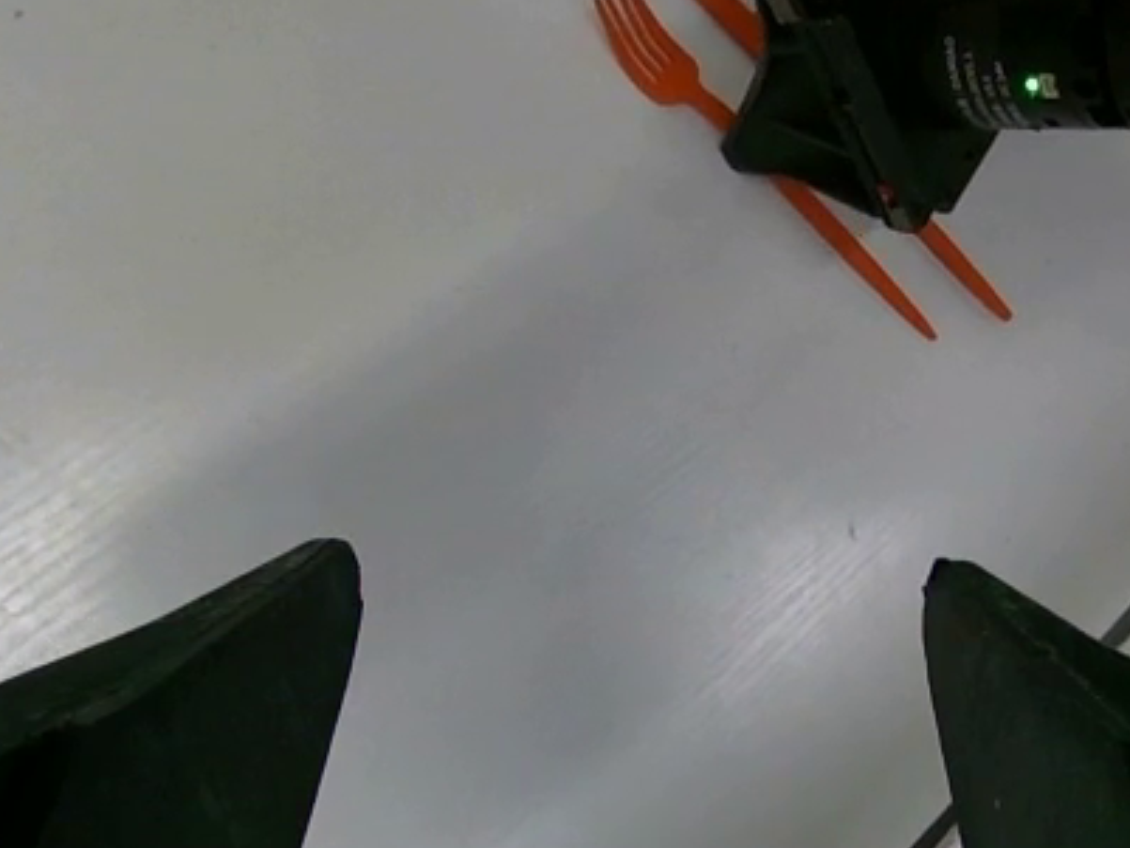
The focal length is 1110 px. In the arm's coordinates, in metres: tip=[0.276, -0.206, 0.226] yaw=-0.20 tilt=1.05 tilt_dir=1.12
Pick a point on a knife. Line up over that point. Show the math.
Knife: pixel (962, 271)
Going straight down, the gripper lands at: (392, 575)
Gap right in the image ≈ 0.212 m
Gap up in the image ≈ 0.120 m
Image right, in the arm's axes = (cos(yaw), sin(yaw)) = (cos(-0.20), sin(-0.20)) = (0.980, -0.199)
Image up, in the arm's axes = (-sin(yaw), cos(yaw)) = (0.199, 0.980)
Move = gap right · image right + gap up · image up = 0.212 · (0.980, -0.199) + 0.120 · (0.199, 0.980) = (0.232, 0.075) m
New position = tip + move = (0.276, -0.206) + (0.232, 0.075) = (0.508, -0.131) m
Length of the move = √(0.232² + 0.075²) = 0.244 m
Lined up before the move (within 0.02 m)? 0.244 ≥ 0.02, so no
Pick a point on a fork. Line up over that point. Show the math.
Fork: pixel (646, 46)
Going straight down, the gripper lands at: (392, 575)
Gap right in the image ≈ 0.078 m
Gap up in the image ≈ 0.184 m
Image right, in the arm's axes = (cos(yaw), sin(yaw)) = (cos(-0.20), sin(-0.20)) = (0.980, -0.199)
Image up, in the arm's axes = (-sin(yaw), cos(yaw)) = (0.199, 0.980)
Move = gap right · image right + gap up · image up = 0.078 · (0.980, -0.199) + 0.184 · (0.199, 0.980) = (0.113, 0.165) m
New position = tip + move = (0.276, -0.206) + (0.113, 0.165) = (0.389, -0.041) m
Length of the move = √(0.113² + 0.165²) = 0.200 m
Lined up before the move (within 0.02 m)? 0.200 ≥ 0.02, so no
